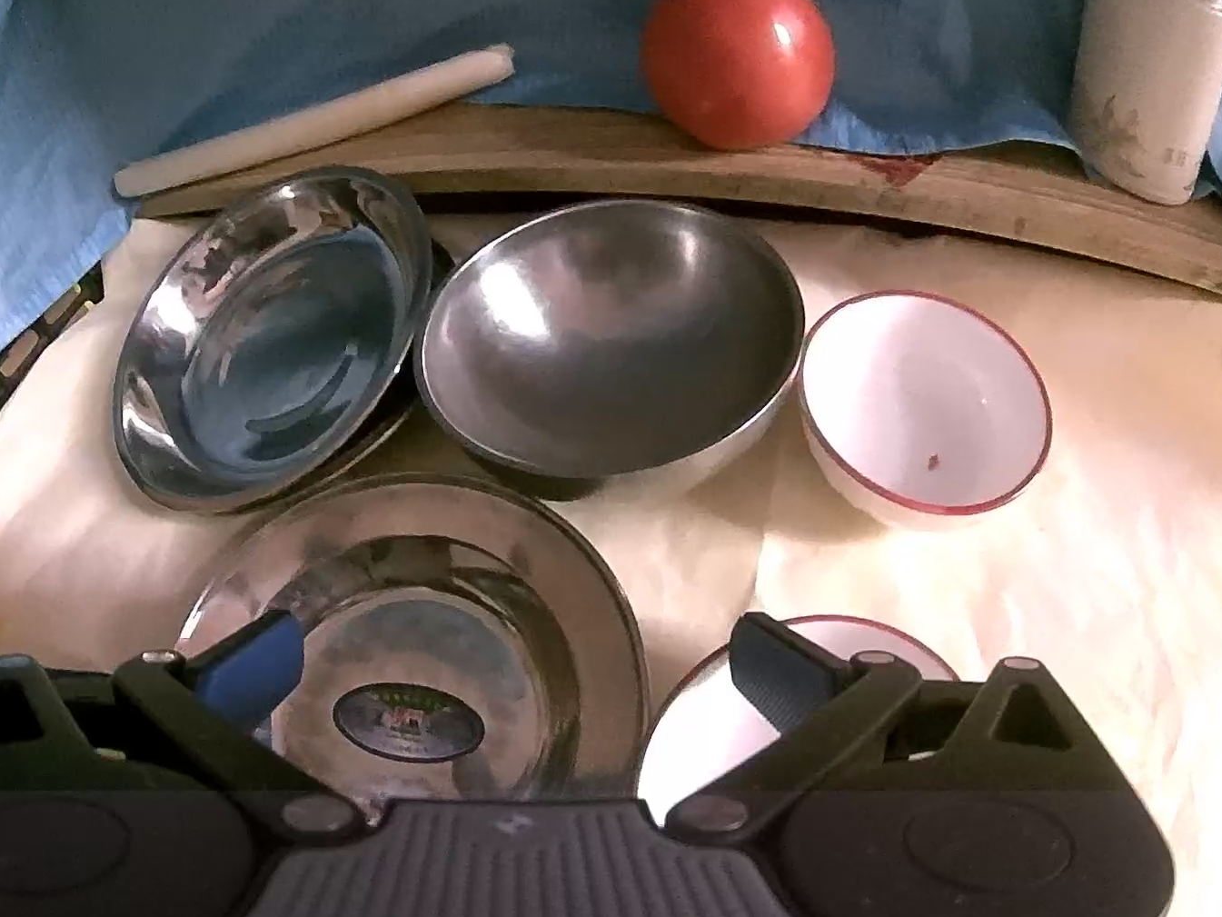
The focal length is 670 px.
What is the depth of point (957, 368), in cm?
18.7
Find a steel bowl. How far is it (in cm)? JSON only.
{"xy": [616, 343], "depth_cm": 22.2}
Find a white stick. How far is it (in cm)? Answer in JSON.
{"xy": [404, 96], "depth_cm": 26.8}
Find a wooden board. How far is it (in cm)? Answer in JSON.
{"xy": [1030, 194], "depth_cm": 17.3}
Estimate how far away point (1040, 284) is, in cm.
20.5
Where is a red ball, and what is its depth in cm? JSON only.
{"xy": [737, 55], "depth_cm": 17.5}
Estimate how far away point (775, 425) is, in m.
0.20
